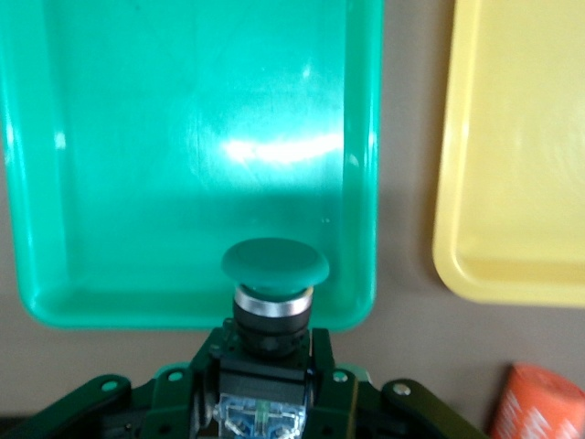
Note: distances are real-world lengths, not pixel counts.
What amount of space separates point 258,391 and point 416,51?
0.237 m

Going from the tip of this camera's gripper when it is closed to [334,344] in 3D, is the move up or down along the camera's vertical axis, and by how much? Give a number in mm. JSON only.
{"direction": "down", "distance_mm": 37}

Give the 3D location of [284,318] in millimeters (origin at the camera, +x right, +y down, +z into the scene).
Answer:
(-3, 33, 121)

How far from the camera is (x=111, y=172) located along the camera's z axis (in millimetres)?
260

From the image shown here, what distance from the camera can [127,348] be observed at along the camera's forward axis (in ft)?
0.922

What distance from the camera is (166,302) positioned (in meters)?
0.263

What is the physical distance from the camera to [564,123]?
0.822 ft

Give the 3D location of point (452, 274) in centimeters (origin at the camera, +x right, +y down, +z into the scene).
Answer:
(10.8, 3.7, 24.2)

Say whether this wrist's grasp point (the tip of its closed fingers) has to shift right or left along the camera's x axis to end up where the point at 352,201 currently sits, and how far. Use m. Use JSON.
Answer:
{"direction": "right", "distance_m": 0.052}

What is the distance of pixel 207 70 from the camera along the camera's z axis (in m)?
0.249

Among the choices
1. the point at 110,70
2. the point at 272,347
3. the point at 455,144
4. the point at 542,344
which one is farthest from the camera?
the point at 542,344

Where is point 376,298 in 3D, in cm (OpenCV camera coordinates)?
(6.2, 6.0, 27.2)

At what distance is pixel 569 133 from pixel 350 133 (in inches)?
6.24

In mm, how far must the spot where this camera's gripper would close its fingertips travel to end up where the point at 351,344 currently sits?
132

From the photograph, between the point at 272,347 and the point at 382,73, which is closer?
the point at 272,347

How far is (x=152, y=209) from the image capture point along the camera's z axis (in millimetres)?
263

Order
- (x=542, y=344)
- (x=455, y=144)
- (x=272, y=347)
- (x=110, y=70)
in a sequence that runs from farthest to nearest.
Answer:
(x=542, y=344) → (x=110, y=70) → (x=455, y=144) → (x=272, y=347)

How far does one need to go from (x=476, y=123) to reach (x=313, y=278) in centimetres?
19.9

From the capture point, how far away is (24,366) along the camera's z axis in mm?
285

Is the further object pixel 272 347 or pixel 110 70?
pixel 110 70

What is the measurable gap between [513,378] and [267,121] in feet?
0.880

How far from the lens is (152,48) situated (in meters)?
0.247

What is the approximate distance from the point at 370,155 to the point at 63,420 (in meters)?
0.204

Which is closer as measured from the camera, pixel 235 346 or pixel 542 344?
pixel 235 346

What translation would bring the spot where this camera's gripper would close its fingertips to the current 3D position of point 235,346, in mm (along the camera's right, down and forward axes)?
(-12, -13, -31)

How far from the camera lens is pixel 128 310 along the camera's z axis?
0.842 ft

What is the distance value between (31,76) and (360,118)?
8.96 inches
